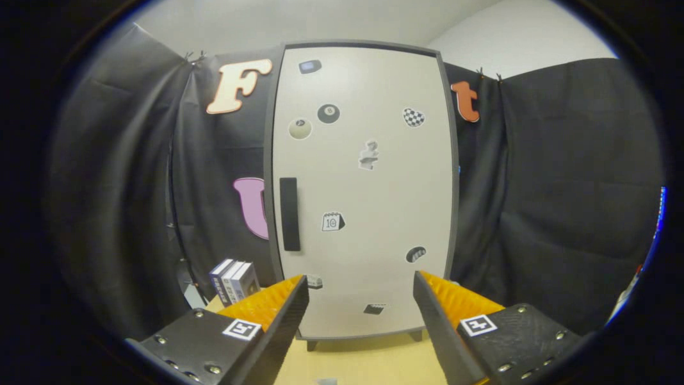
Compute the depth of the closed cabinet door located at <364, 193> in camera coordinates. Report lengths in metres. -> 0.402 m
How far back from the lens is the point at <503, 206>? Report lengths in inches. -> 37.3 in
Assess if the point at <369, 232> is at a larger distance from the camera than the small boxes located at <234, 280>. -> nope
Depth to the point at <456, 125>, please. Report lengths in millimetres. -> 899 mm
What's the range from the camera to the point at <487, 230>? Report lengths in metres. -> 0.964 m
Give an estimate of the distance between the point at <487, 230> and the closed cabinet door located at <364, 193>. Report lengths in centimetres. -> 98.5 cm
